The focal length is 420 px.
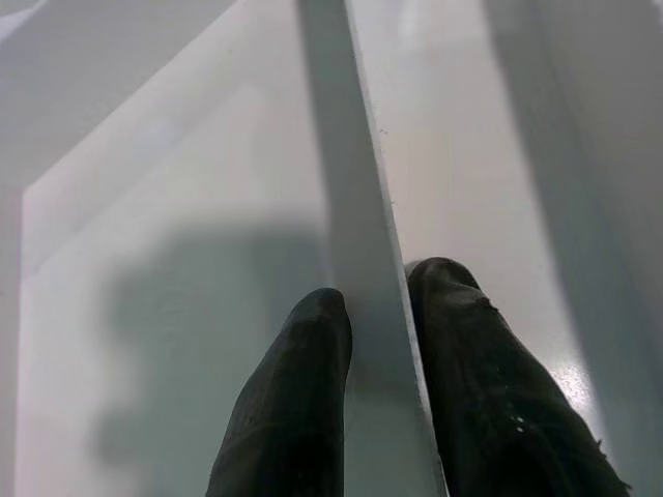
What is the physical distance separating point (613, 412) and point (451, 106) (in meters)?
0.084

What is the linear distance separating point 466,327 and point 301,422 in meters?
0.030

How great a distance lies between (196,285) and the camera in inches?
5.06

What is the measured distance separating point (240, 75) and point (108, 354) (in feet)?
0.335

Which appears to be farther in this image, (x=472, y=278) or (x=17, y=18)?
(x=17, y=18)

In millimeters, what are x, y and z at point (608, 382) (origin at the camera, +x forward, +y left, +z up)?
(90, -59, -29)

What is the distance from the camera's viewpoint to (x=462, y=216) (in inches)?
4.22

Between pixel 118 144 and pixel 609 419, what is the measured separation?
172 mm

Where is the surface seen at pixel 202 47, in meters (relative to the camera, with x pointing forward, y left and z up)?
(0.150, 0.048, 0.073)

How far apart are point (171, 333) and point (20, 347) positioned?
0.067 meters

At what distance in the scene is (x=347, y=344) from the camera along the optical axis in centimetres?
8.7

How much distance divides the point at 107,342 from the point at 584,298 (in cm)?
13.9

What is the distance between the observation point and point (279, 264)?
0.121m

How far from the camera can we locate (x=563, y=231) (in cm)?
10.0

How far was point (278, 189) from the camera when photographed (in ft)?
0.414

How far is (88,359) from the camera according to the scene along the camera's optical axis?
137 millimetres

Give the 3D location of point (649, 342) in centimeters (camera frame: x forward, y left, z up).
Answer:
(8.9, -6.7, -2.0)

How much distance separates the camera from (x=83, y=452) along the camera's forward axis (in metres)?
0.129

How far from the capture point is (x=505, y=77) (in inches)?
4.51
